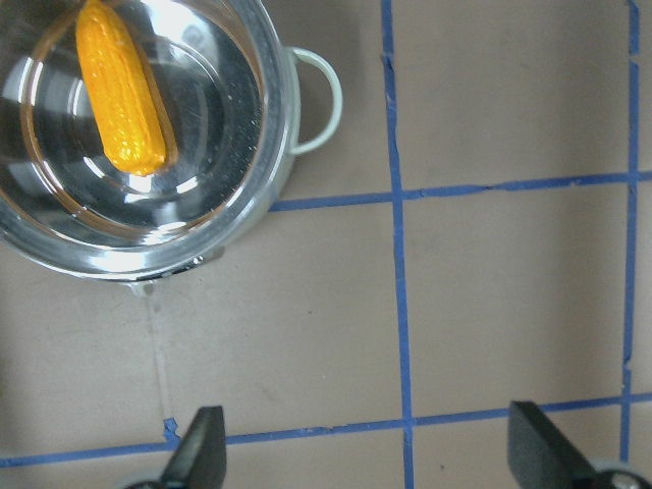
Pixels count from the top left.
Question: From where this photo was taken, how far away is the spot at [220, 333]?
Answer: 0.467 m

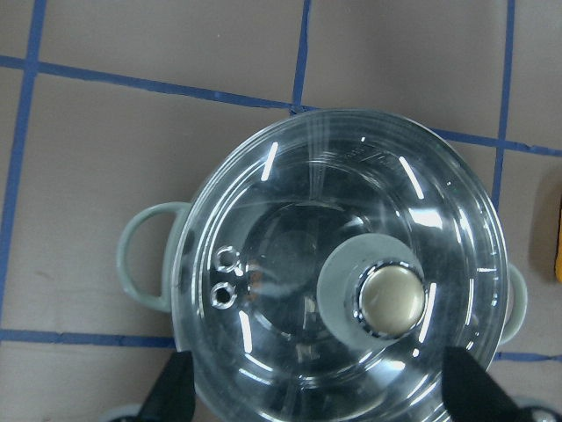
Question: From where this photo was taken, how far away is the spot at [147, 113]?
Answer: 0.381 m

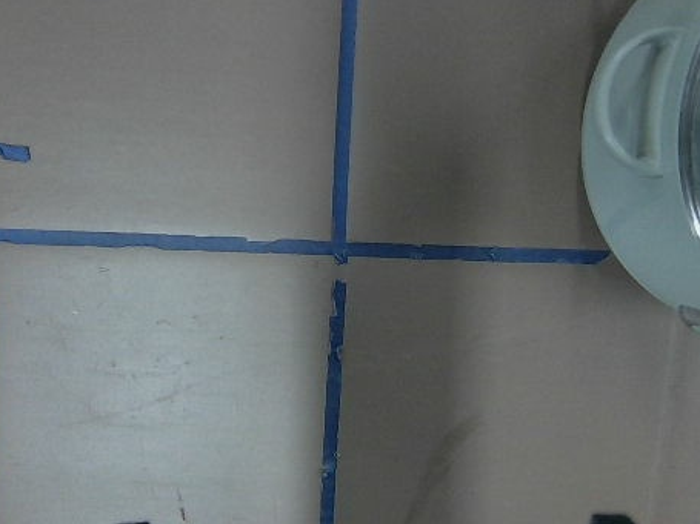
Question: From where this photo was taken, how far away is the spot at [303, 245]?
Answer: 0.478 m

